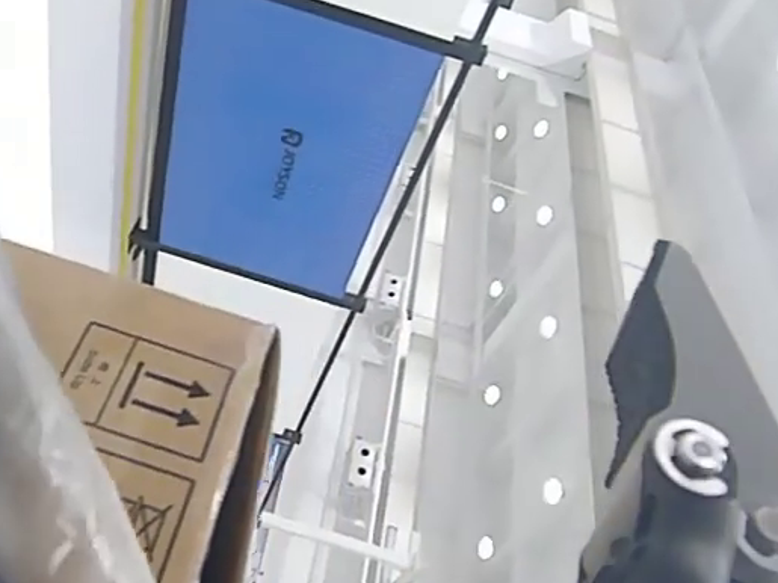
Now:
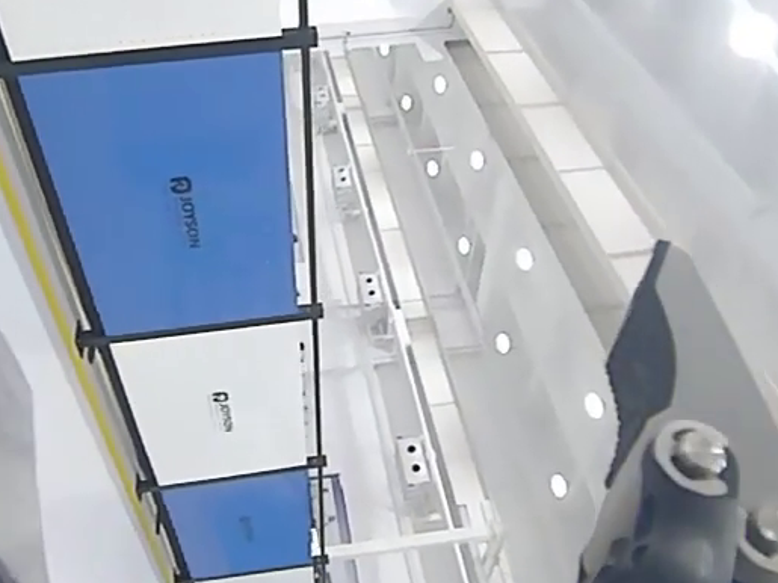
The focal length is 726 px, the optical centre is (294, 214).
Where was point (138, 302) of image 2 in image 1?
[200, 225]
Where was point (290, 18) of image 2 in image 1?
[468, 28]
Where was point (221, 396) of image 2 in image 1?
hidden
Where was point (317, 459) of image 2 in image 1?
[294, 434]
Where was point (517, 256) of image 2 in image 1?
[543, 320]
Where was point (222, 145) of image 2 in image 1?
[343, 117]
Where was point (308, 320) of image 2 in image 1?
[347, 309]
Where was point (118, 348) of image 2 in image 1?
[163, 257]
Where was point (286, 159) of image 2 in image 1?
[395, 154]
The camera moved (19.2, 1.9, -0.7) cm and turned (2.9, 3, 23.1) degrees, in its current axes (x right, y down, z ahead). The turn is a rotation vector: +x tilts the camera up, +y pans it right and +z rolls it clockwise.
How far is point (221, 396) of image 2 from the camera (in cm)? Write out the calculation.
Same point in image 1: hidden, so can't triangulate
Estimated depth ≈ 405.9 cm
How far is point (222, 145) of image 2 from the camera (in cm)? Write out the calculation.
Same point in image 1: (343, 117)
Lens distortion: small
Corrected for the turn = (343, 117) rotated by (-2.9, -3, -23.1) degrees = (271, 149)
Parallax in x = 271 − 222 = 49 px
Pixels from centre = 271 − 294 = -23 px
Depth = (focal length × move right − pixels from centre × move ahead) / parallax = (726 × 19.2 − (-23) × (-0.7)) / 49 = (13939.2 − 16.1) / 49 = 13923.1 / 49 = 284.1 cm
